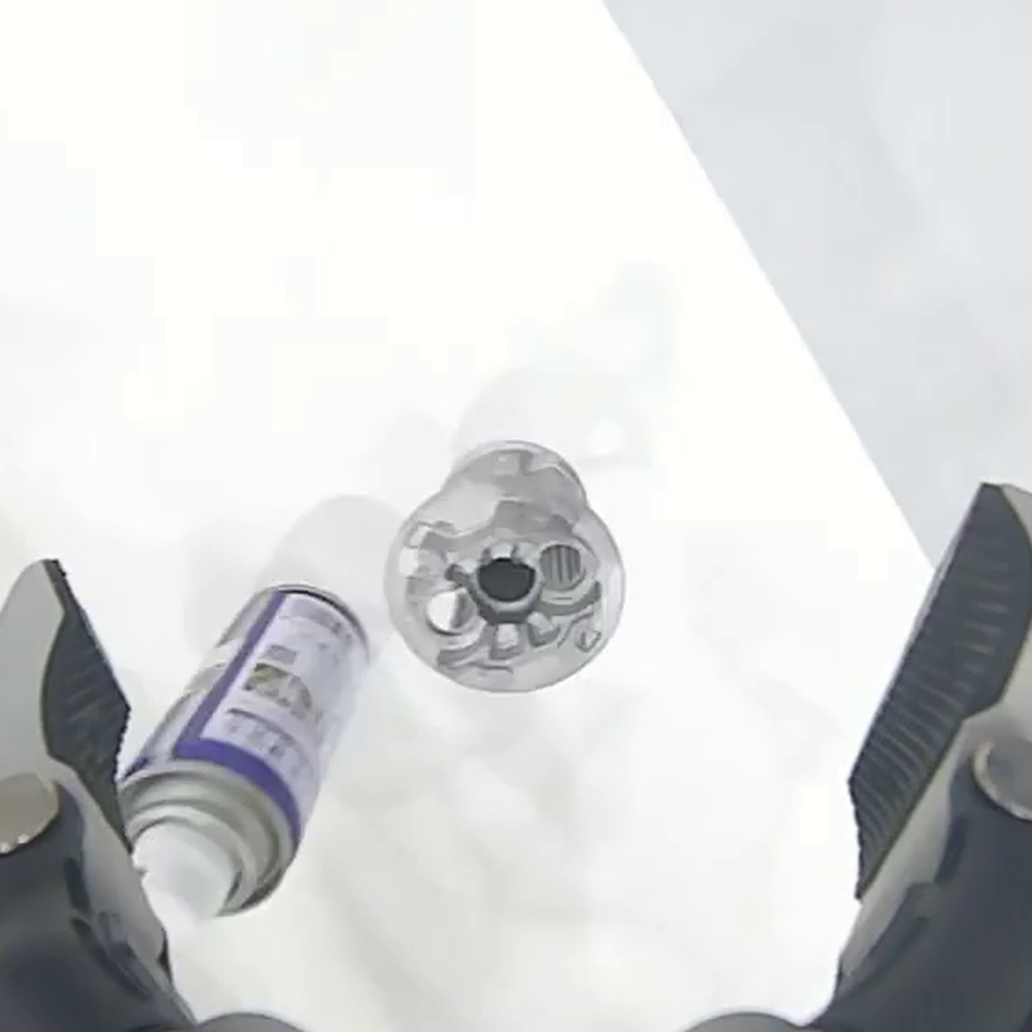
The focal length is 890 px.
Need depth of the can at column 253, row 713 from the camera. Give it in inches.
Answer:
8.0in
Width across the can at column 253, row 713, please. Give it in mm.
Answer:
39mm
